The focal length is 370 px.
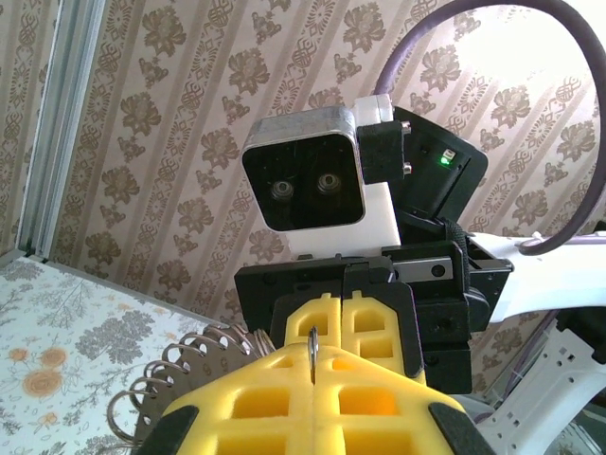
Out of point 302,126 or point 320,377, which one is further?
point 302,126

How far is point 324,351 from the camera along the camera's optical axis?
0.279ft

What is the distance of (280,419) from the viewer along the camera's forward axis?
0.060 meters

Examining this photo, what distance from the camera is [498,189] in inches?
26.42

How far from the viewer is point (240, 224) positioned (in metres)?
0.688

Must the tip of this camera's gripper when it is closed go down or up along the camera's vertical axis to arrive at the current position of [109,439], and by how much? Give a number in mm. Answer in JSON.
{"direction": "down", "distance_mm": 212}

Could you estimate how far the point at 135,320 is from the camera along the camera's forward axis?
605 millimetres

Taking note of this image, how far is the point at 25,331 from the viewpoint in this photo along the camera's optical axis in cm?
50.1

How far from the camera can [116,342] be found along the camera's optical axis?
1.808 feet

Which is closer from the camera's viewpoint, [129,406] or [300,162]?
[300,162]

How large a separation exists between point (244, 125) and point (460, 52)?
37.0 centimetres

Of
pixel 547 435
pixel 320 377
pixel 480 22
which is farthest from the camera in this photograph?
pixel 480 22

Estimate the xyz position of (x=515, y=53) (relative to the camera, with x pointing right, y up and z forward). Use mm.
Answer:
(338, 281, 589)

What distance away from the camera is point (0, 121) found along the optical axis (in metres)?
0.507

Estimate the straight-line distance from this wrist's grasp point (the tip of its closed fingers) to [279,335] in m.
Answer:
0.038

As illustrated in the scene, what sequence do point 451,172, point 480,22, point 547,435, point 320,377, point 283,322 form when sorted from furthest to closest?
point 480,22
point 547,435
point 451,172
point 283,322
point 320,377

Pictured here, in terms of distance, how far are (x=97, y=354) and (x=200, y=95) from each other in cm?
42.5

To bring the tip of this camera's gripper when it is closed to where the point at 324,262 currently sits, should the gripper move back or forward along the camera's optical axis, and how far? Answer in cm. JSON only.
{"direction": "forward", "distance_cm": 7.0}

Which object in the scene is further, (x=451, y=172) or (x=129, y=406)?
(x=129, y=406)

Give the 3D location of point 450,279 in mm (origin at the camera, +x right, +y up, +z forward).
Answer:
(65, -23, 165)

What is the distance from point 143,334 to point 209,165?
300 millimetres

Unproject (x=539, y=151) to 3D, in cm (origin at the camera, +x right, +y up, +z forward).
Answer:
(41.2, 13.6, 64.6)

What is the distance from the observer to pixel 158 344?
22.97 inches

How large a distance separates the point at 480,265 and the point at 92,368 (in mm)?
504

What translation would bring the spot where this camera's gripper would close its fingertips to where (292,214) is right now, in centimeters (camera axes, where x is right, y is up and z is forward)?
(-0.8, 4.0, 6.1)

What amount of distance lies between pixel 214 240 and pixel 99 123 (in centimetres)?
27.8

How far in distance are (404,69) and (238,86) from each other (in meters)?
0.272
